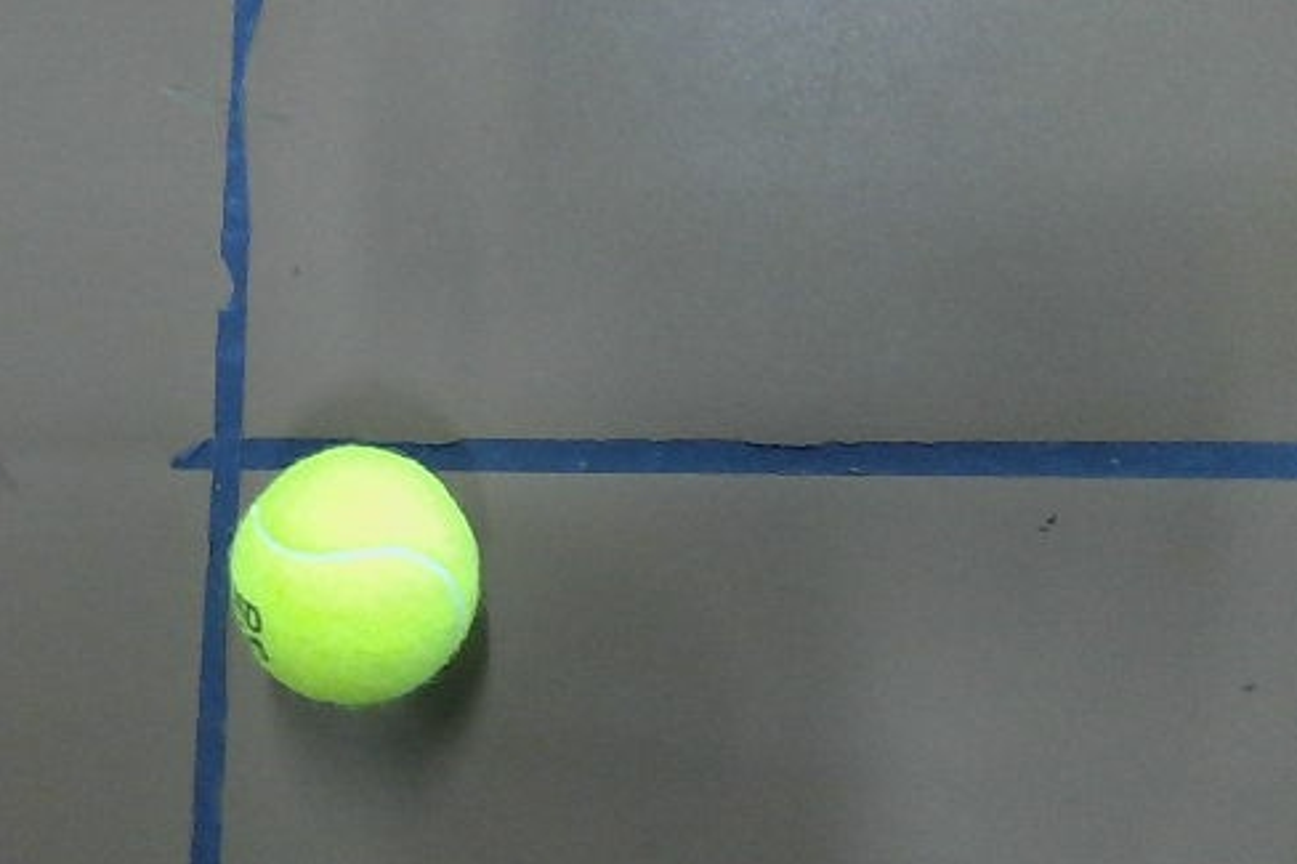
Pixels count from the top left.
What's the ball @ column 352, row 551's width?
A: 9.0 cm
B: 6.4 cm
-> B
Say the depth of the ball @ column 352, row 551.
A: 66.7 cm
B: 14.4 cm
C: 31.0 cm
-> C
